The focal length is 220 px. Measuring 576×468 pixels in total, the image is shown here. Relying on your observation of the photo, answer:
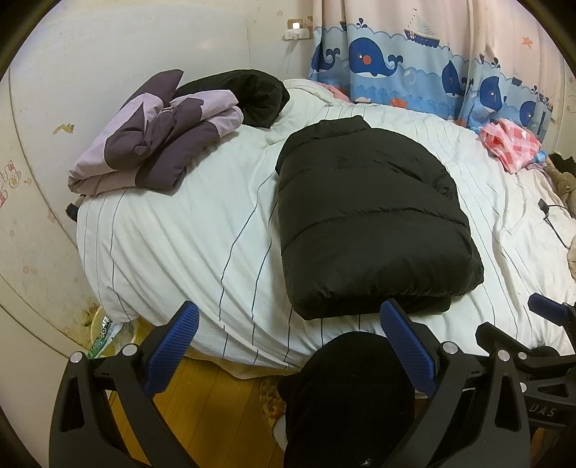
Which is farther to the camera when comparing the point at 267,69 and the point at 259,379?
the point at 267,69

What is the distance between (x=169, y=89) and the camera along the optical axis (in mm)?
352

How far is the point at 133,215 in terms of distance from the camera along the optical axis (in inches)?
11.72

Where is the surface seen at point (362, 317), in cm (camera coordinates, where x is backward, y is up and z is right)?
(-26.3, -9.8, 9.5)

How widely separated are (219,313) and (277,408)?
15.25 inches

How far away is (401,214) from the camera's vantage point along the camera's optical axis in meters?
0.20

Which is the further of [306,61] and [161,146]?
[306,61]

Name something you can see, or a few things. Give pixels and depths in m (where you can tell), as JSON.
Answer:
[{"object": "black coat", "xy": [367, 223], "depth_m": 0.198}, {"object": "pink checked cloth", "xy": [511, 144]}, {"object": "bed", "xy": [202, 230], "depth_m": 0.329}, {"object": "whale curtain", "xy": [378, 68], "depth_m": 0.812}, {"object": "purple jacket", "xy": [158, 137], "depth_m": 0.285}]

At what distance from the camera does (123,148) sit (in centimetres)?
25.1

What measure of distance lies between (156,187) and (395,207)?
0.35 meters

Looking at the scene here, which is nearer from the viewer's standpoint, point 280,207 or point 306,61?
point 280,207

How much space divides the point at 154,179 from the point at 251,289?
23.7cm

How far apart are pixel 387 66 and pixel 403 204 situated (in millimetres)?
1116

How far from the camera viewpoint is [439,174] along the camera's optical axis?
0.990 ft

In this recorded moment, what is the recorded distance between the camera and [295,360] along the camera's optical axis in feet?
0.98

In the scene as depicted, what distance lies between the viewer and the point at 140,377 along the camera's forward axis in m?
0.05

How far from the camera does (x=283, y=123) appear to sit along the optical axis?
79.5cm

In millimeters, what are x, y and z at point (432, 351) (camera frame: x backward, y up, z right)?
(-61, -40, 53)
